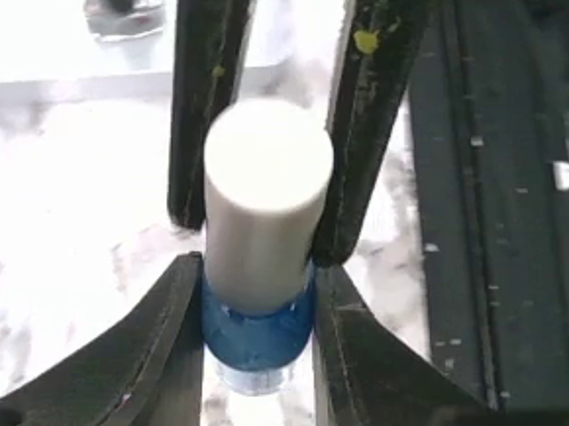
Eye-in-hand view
Query: If you measured from the camera, how much farther would the white tray located at (32,91) be than the small nail-polish bottle located at (256,332)? Round it.
Result: 25 cm
Query: Pixel (51,262) or pixel (97,425), which one's closer?
Result: pixel (97,425)
Query: Along the viewing direction, how far away is pixel (491,138)? Round it.
Result: 43 cm
Query: What depth would a depth sensor at the camera report for pixel (77,254)? Round it.
Result: 39 cm
Query: How far is pixel (134,214) from me, looking through this camera? Round it.
Result: 40 cm
Query: What is the depth value of pixel (326,0)? Round it.
Result: 43 cm
Query: Find the depth of pixel (205,130). Round it.
Result: 10 cm
